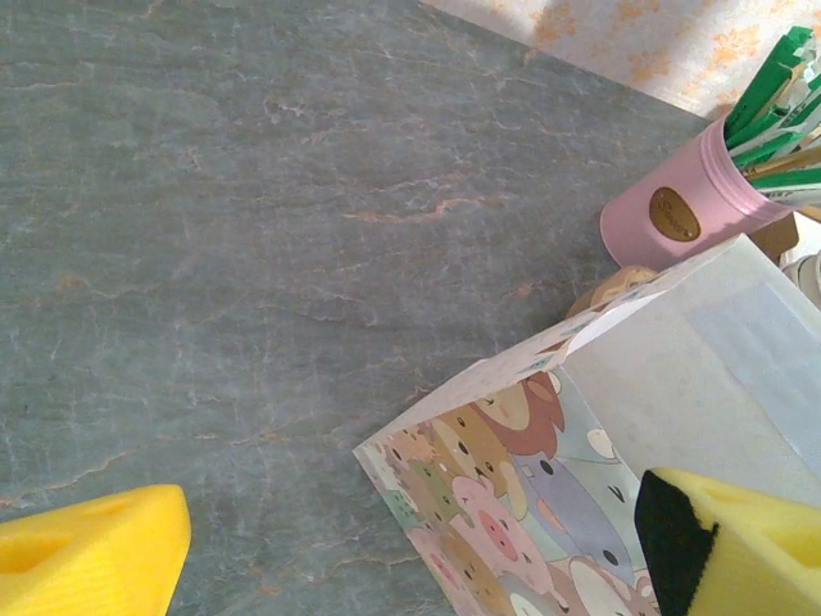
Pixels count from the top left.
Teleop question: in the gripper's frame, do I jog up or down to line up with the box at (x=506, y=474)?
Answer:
Down.
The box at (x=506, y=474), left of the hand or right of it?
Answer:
Right.
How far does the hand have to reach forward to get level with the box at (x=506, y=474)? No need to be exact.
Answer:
Approx. 84 millimeters.
